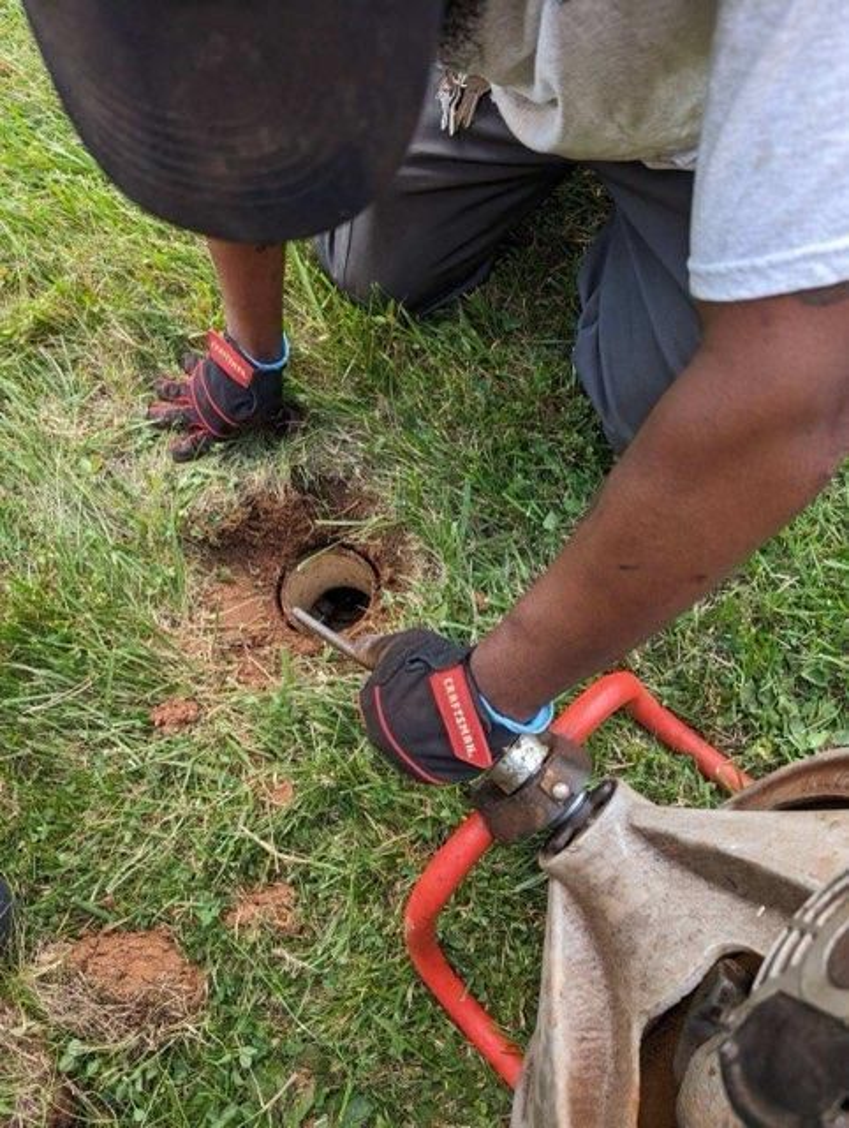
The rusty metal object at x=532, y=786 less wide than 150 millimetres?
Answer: Yep.
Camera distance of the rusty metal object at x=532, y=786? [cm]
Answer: Approximately 146.7 centimetres.
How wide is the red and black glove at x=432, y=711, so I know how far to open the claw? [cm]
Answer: Approximately 9.5 centimetres.
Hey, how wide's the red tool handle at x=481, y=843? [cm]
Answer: Approximately 31.8 centimetres.
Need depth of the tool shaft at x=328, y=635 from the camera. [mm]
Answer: Approximately 1640 millimetres.
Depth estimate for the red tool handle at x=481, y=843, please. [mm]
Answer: Approximately 1539 millimetres.
